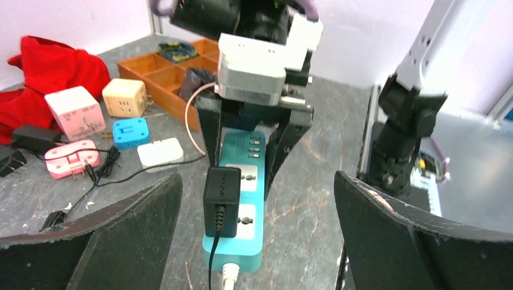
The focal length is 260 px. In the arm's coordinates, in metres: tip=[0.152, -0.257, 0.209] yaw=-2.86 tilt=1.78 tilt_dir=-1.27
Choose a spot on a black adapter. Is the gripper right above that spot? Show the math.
Black adapter: pixel (221, 196)
Spot straight below the gripper: (247, 257)
Gap right in the picture ≈ -0.022 m
Gap up in the picture ≈ 0.018 m
Picture right, in the arm's axes = (cos(yaw), sin(yaw)) = (cos(-2.86), sin(-2.86)) = (-0.961, -0.278)
Picture up, in the arm's axes = (-sin(yaw), cos(yaw)) = (0.278, -0.961)
Move = gap right × picture right + gap up × picture up = -0.022 × (-0.961, -0.278) + 0.018 × (0.278, -0.961) = (0.026, -0.011) m
Target = tip + move = (0.152, -0.257) + (0.026, -0.011) = (0.178, -0.268) m
Distance to move = √(0.026² + (-0.011)²) = 0.028 m
Lined up (within 0.02 m)? 0.028 ≥ 0.02, so no
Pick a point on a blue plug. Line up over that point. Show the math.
Blue plug: pixel (130, 131)
Spot straight below the gripper: (247, 257)
Gap right in the picture ≈ -0.205 m
Gap up in the picture ≈ 0.259 m
Picture right, in the arm's axes = (cos(yaw), sin(yaw)) = (cos(-2.86), sin(-2.86)) = (-0.961, -0.278)
Picture up, in the arm's axes = (-sin(yaw), cos(yaw)) = (0.278, -0.961)
Move = gap right × picture right + gap up × picture up = -0.205 × (-0.961, -0.278) + 0.259 × (0.278, -0.961) = (0.269, -0.192) m
Target = tip + move = (0.152, -0.257) + (0.269, -0.192) = (0.421, -0.449) m
Distance to move = √(0.269² + (-0.192)²) = 0.330 m
Lined up to begin with (within 0.02 m)? 0.330 ≥ 0.02, so no
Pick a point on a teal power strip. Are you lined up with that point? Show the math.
Teal power strip: pixel (242, 152)
Spot straight below the gripper: (247, 257)
Gap right in the picture ≈ -0.010 m
Gap up in the picture ≈ 0.114 m
Picture right, in the arm's axes = (cos(yaw), sin(yaw)) = (cos(-2.86), sin(-2.86)) = (-0.961, -0.278)
Picture up, in the arm's axes = (-sin(yaw), cos(yaw)) = (0.278, -0.961)
Move = gap right × picture right + gap up × picture up = -0.010 × (-0.961, -0.278) + 0.114 × (0.278, -0.961) = (0.041, -0.107) m
Target = tip + move = (0.152, -0.257) + (0.041, -0.107) = (0.193, -0.364) m
Distance to move = √(0.041² + (-0.107)²) = 0.115 m
Lined up (within 0.02 m)? 0.115 ≥ 0.02, so no
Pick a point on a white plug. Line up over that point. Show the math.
White plug: pixel (159, 152)
Spot straight below the gripper: (247, 257)
Gap right in the picture ≈ -0.143 m
Gap up in the picture ≈ 0.212 m
Picture right, in the arm's axes = (cos(yaw), sin(yaw)) = (cos(-2.86), sin(-2.86)) = (-0.961, -0.278)
Picture up, in the arm's axes = (-sin(yaw), cos(yaw)) = (0.278, -0.961)
Move = gap right × picture right + gap up × picture up = -0.143 × (-0.961, -0.278) + 0.212 × (0.278, -0.961) = (0.196, -0.164) m
Target = tip + move = (0.152, -0.257) + (0.196, -0.164) = (0.348, -0.421) m
Distance to move = √(0.196² + (-0.164)²) = 0.256 m
Lined up to begin with (within 0.02 m)? 0.256 ≥ 0.02, so no
